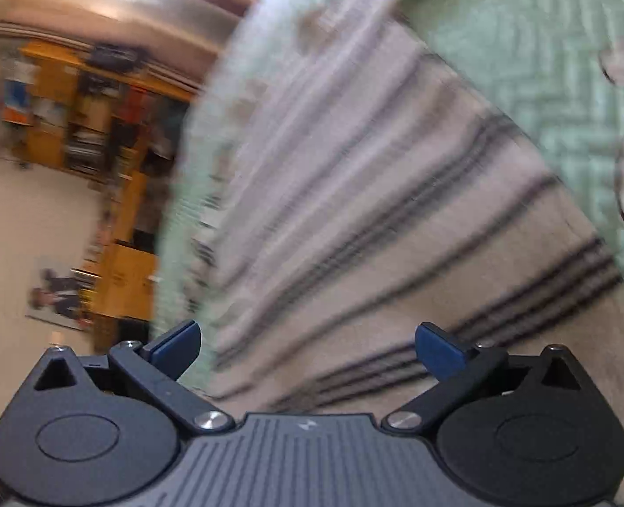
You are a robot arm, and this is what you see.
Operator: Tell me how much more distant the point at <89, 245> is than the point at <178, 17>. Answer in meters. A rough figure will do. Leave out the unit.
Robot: 0.3
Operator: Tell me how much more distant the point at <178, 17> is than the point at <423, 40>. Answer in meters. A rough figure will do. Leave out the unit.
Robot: 1.4
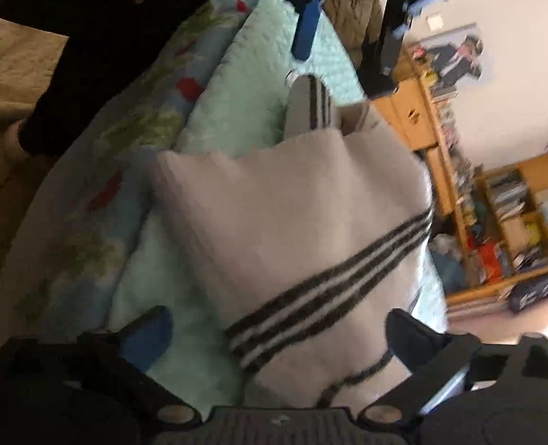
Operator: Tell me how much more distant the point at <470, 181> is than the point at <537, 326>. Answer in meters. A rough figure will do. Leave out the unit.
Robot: 0.5
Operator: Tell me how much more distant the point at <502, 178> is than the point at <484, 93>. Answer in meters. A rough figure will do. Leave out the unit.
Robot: 0.5
